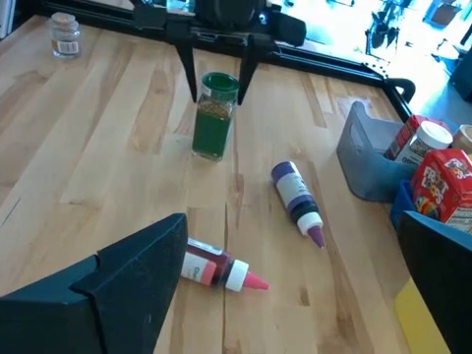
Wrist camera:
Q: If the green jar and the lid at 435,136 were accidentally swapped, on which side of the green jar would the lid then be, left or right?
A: Left
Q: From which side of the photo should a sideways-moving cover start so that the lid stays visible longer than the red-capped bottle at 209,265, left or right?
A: Left
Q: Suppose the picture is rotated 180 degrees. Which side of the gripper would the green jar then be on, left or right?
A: Right
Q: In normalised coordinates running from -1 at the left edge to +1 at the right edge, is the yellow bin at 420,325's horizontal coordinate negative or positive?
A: Positive
